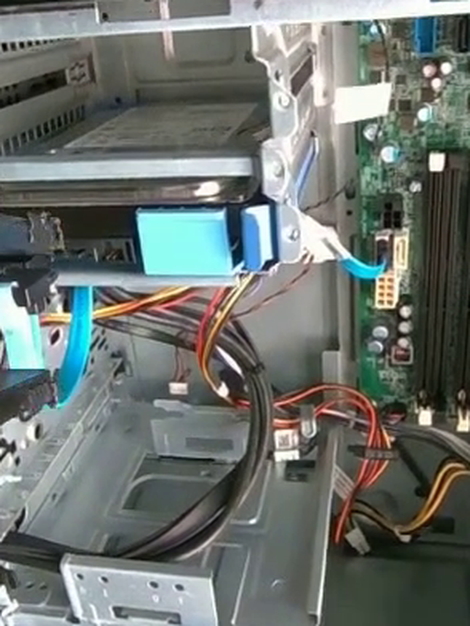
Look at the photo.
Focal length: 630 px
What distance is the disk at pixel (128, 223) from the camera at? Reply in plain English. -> Close to 188 mm.
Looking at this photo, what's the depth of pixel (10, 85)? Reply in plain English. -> Depth: 247 mm.
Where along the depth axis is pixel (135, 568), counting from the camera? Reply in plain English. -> It's about 251 mm away.
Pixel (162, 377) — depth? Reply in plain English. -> Roughly 406 mm.
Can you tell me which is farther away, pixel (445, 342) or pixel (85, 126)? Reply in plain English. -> Pixel (445, 342) is further away.
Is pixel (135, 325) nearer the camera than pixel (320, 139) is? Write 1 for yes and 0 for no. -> 0
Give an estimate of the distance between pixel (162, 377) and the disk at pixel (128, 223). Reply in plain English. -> Estimated: 229 mm.
